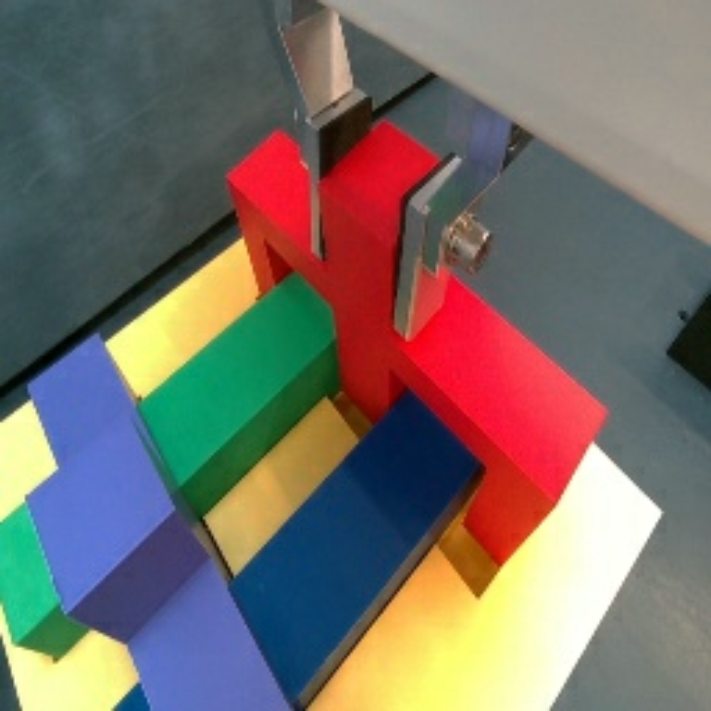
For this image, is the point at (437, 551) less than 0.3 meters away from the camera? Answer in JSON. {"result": true}
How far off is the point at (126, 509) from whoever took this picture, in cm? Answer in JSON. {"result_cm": 11.5}
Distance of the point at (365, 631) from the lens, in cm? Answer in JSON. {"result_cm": 16.9}
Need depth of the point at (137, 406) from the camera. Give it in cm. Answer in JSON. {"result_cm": 17.6}
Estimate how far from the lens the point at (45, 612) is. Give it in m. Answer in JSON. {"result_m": 0.151}
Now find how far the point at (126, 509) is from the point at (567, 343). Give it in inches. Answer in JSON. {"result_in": 10.8}
